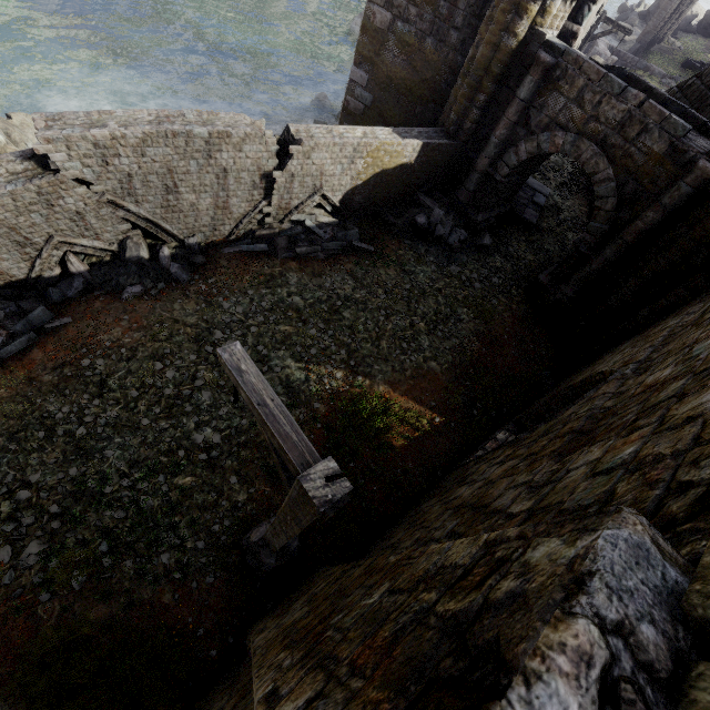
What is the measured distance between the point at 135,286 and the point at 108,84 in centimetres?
1639

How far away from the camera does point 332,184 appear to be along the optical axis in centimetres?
977

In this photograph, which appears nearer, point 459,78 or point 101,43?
point 459,78

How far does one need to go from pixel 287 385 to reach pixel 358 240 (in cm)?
518

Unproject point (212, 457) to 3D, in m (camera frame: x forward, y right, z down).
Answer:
(6.82, -2.74, 1.97)

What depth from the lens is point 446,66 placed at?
10.9 m

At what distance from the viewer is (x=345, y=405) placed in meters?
7.80

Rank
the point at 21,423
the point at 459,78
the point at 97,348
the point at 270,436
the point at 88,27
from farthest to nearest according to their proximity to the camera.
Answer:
the point at 88,27 > the point at 459,78 > the point at 97,348 > the point at 21,423 > the point at 270,436

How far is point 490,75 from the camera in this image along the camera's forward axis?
9.45m

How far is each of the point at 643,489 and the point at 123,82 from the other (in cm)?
2523

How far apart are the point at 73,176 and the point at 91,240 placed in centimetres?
149

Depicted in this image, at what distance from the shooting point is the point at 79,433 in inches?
257

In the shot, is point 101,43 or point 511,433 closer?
point 511,433

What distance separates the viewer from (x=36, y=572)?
547 cm

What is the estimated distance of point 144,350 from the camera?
7.61 m

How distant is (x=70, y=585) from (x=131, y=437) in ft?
7.69

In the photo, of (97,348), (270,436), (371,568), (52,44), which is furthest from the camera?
(52,44)

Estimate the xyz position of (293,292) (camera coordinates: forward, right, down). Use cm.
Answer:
(927, -161, -164)

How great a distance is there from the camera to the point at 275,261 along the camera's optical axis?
31.7ft

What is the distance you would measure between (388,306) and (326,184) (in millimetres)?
3727

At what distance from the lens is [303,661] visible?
1997 millimetres

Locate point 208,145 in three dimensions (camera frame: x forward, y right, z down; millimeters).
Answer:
(7699, -3188, -4535)

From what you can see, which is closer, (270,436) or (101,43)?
(270,436)
